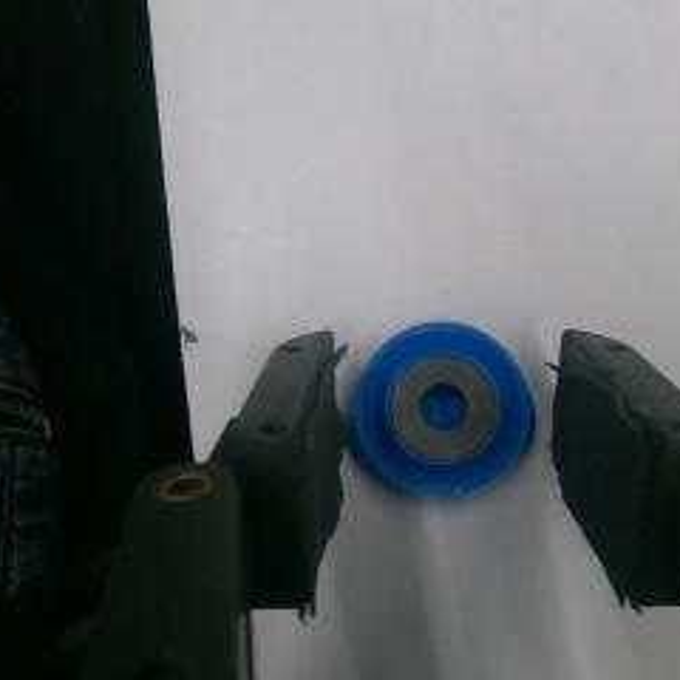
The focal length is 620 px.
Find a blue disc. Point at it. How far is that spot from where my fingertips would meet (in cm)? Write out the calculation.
Where the fingertips would meet: at (441, 375), depth ≈ 11.2 cm
Blue disc: at (440, 409), depth ≈ 10.4 cm
Ahead = object depth - fingertip depth = 10.4 - 11.2 = -0.8 cm
Right of the fingertips ≈ -0.1 cm
Down from the fingertips ≈ 0.5 cm
Straight-line distance = √(ahead² + right² + down²) = √((-0.8)² + (-0.1)² + 0.5²) = 0.9 cm
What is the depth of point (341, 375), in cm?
11.2
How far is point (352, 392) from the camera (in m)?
0.11
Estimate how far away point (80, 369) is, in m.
0.19
